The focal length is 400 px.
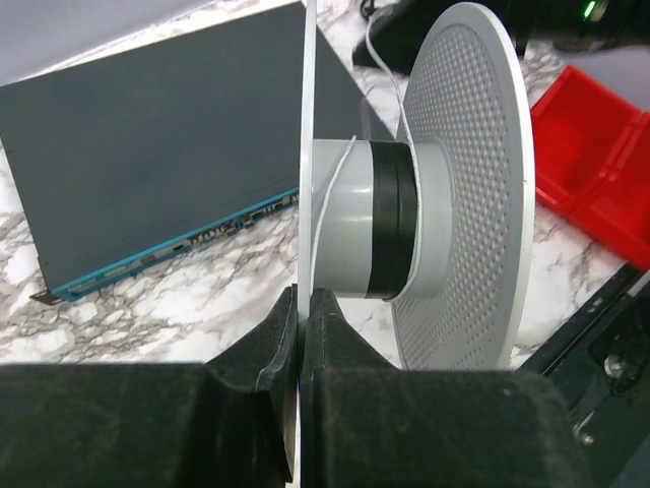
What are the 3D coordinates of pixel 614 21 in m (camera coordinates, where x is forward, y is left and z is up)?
(0.194, -0.141, 0.112)

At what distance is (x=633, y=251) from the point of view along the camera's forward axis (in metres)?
0.513

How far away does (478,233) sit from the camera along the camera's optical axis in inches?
5.58

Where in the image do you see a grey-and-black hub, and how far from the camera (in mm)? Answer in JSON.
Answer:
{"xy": [374, 232], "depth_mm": 170}

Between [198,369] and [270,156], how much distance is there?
1.591ft

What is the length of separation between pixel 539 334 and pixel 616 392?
0.357 ft

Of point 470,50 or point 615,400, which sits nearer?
point 470,50

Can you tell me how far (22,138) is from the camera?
18.65 inches

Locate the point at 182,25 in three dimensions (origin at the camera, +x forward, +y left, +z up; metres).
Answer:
(0.617, 0.228, 0.349)

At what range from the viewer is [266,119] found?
519mm

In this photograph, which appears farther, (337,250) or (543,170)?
(543,170)

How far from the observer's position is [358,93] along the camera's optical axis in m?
0.549

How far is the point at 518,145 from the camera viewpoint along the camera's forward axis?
118 millimetres

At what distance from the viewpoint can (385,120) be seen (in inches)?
23.22

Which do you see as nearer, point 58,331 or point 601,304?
point 58,331

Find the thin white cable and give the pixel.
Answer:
(326,198)

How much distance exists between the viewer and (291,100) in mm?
533

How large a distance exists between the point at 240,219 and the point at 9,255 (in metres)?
0.276

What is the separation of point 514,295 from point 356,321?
0.369m
